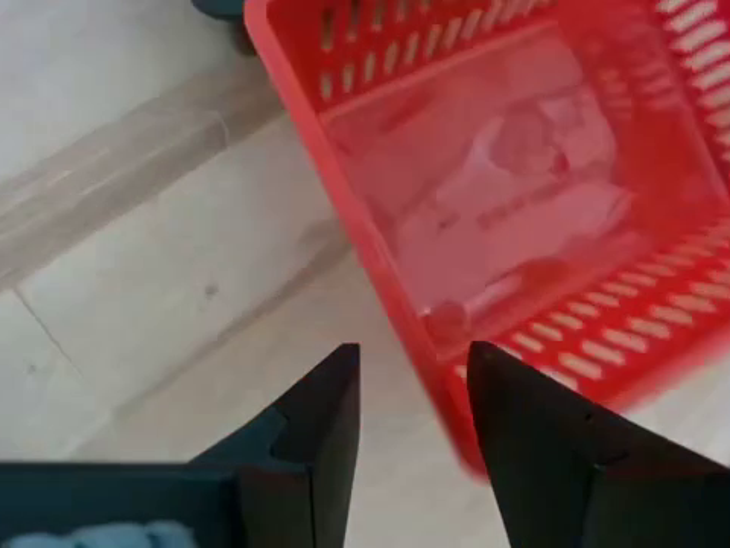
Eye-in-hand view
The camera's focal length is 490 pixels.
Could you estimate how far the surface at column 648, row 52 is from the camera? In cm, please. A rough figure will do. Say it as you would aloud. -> eighteen centimetres
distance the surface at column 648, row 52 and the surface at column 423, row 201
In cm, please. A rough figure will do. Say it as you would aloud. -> ten centimetres
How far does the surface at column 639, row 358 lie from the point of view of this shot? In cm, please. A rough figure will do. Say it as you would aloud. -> twelve centimetres
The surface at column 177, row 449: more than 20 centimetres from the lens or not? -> no
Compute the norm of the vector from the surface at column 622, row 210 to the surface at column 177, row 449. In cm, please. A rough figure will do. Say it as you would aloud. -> seventeen centimetres
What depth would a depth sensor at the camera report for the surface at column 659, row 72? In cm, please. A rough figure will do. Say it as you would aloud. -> eighteen centimetres
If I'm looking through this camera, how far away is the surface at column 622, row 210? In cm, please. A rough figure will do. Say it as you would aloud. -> seventeen centimetres
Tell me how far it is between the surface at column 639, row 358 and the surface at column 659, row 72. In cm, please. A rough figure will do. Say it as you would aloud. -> twelve centimetres
